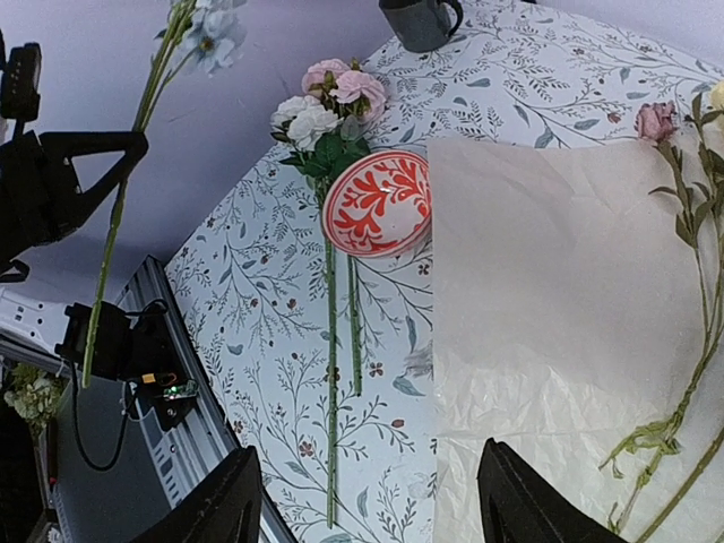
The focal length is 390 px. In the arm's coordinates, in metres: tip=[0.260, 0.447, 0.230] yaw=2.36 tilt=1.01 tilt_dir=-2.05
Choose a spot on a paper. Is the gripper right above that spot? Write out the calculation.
Paper: pixel (567, 342)
Spot straight below the gripper: (491, 456)
Offset right in the picture: about 0.072 m
Offset up in the picture: about 0.078 m
Picture right, in the arm's axes = (cos(yaw), sin(yaw)) = (cos(2.36), sin(2.36)) = (-0.710, 0.704)
Picture up, in the arm's axes = (-sin(yaw), cos(yaw)) = (-0.704, -0.710)
Move = offset right * picture right + offset up * picture up = 0.072 * (-0.710, 0.704) + 0.078 * (-0.704, -0.710) = (-0.106, -0.005) m
New position = tip + move = (0.260, 0.447) + (-0.106, -0.005) = (0.154, 0.442) m
Length of the move = sqrt((-0.106)^2 + (-0.005)^2) = 0.106 m
Lined up (within 0.02 m)? 0.106 >= 0.02, so no
